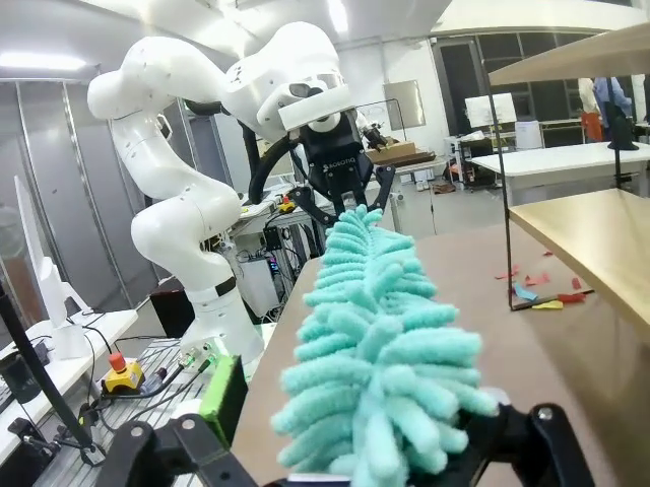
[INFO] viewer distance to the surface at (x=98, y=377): 821 mm
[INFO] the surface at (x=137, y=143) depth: 646 mm
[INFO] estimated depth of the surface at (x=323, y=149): 414 mm
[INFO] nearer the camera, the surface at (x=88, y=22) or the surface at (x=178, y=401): The surface at (x=178, y=401)
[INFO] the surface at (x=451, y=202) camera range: 4370 mm
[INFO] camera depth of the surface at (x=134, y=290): 4058 mm
